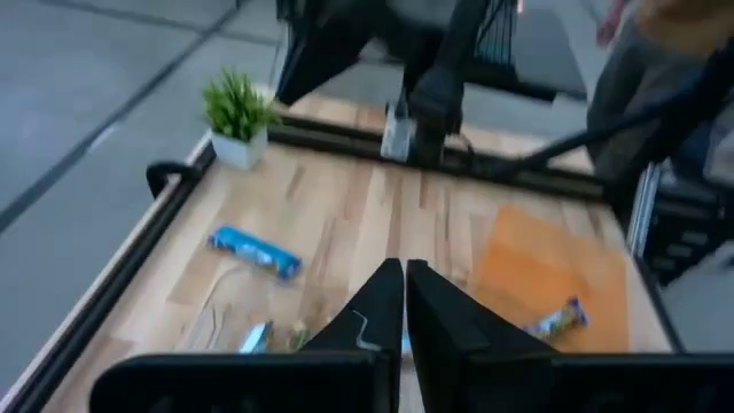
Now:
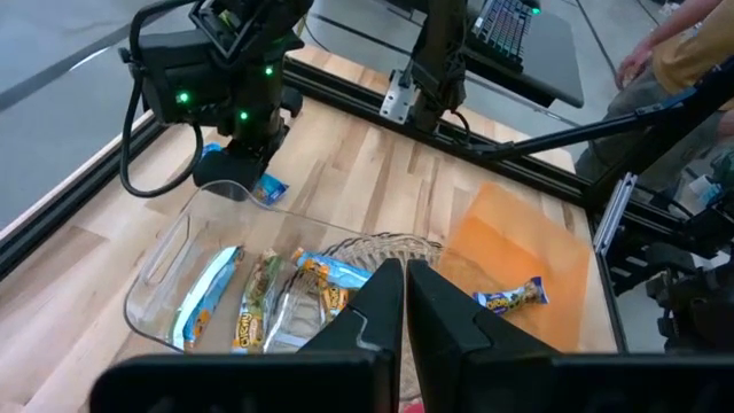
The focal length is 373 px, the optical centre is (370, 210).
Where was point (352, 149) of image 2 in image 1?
[360, 195]
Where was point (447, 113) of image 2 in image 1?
[450, 136]
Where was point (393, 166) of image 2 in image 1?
[404, 204]
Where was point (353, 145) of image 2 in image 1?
[360, 190]
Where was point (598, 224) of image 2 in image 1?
[628, 223]
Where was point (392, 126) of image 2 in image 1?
[396, 162]
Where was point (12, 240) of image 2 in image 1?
[45, 367]
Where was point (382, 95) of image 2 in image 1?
[380, 132]
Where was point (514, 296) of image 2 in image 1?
[552, 325]
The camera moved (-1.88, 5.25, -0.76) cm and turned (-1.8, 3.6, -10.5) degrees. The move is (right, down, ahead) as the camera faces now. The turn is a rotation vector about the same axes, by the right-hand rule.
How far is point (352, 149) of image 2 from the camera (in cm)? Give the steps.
Match in image 1: (360, 195)
Lens distortion: small
With the camera's turn undone = (360, 195) rotated by (1.8, -3.6, 10.5) degrees = (341, 180)
Disparity in y = 180 - 149 = 31 px
Pixels from centre = 180 - 210 = -30 px
Depth = (focal length · move down - pixels from centre · move ahead) / disparity = (373 · 5.25 - (-30) · (-0.76)) / 31 = (1958.25 - 22.8) / 31 = 1935.45 / 31 = 62.4 cm
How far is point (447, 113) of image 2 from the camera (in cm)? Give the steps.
Match in image 1: (450, 136)
Lens distortion: small
With the camera's turn undone = (450, 136) rotated by (1.8, -3.6, 10.5) degrees = (439, 138)
Disparity in y = 138 - 113 = 25 px
Pixels from centre = 138 - 210 = -72 px
Depth = (focal length · move down - pixels from centre · move ahead) / disparity = (373 · 5.25 - (-72) · (-0.76)) / 25 = (1958.25 - 54.72) / 25 = 1903.53 / 25 = 76.1 cm
